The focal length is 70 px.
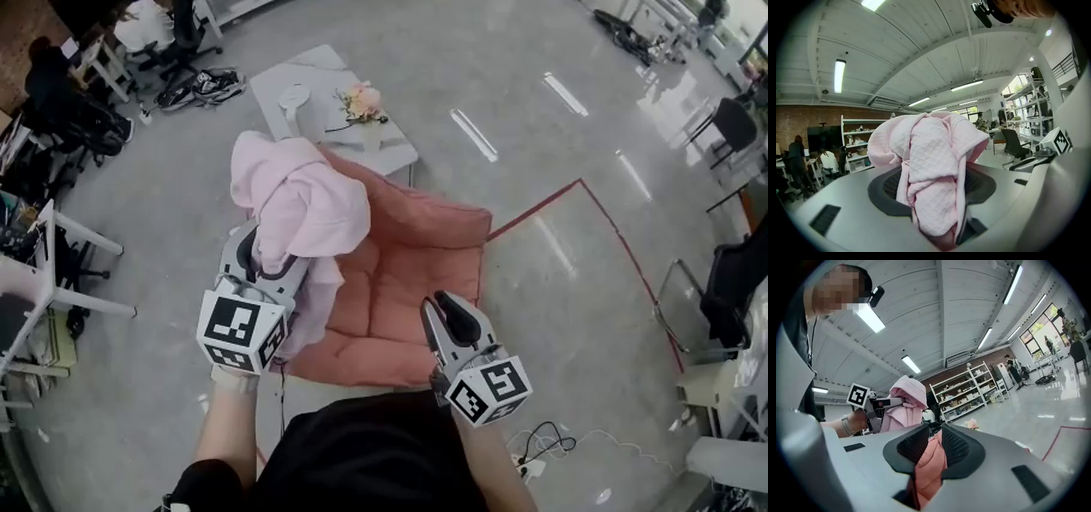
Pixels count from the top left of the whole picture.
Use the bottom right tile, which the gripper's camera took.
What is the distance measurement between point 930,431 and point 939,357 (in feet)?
11.574

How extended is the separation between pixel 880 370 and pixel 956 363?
12.874 ft

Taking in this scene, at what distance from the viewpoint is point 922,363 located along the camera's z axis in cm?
347.6

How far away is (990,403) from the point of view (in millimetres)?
3219

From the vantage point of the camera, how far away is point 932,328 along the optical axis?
1.817 m

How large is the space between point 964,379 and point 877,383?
4.719 meters

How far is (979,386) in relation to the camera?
3517mm

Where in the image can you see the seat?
[929,467]

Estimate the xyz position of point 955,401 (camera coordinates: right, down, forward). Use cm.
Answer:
(98.3, 70.5, 352.8)

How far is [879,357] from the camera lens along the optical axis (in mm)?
1973

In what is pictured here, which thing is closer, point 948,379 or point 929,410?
point 929,410

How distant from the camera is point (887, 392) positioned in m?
4.528

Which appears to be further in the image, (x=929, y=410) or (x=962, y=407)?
(x=962, y=407)

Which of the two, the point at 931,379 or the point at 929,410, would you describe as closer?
the point at 929,410

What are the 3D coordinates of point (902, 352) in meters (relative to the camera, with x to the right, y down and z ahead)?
(-1.097, -1.158, 2.245)

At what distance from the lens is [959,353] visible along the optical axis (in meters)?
3.631

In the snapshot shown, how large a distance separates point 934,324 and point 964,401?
3.371 m

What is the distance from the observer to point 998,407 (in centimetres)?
247.3
